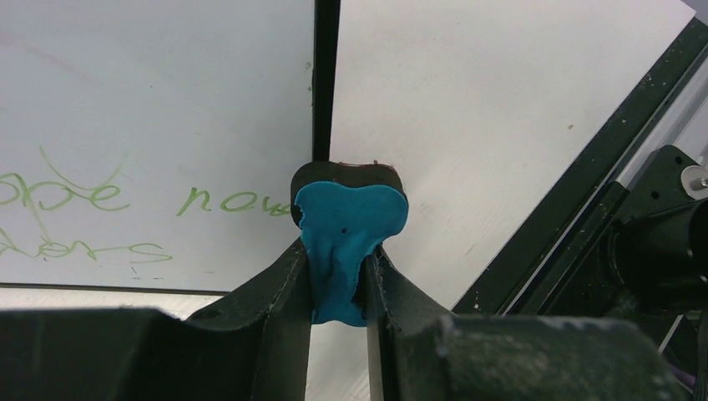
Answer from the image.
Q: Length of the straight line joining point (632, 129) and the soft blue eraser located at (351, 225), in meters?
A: 0.30
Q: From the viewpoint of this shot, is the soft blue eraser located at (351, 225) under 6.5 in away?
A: Yes
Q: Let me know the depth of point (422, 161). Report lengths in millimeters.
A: 262
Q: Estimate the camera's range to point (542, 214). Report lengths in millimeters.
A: 262
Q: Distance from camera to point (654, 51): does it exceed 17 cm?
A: Yes
